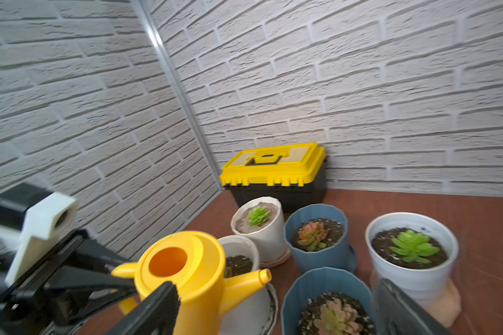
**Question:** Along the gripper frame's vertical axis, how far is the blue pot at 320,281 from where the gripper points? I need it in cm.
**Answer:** down by 22.5

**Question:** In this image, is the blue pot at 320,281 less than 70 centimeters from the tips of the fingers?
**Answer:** Yes

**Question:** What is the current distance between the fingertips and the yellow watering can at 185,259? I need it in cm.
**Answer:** 15.8

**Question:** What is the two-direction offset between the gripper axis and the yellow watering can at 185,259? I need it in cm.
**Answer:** left by 9.8, down by 8.2

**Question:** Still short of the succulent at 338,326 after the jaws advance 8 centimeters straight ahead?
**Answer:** Yes

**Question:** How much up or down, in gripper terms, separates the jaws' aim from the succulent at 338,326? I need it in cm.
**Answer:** down by 21.6

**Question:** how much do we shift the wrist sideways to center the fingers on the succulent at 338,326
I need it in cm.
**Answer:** right by 8.6

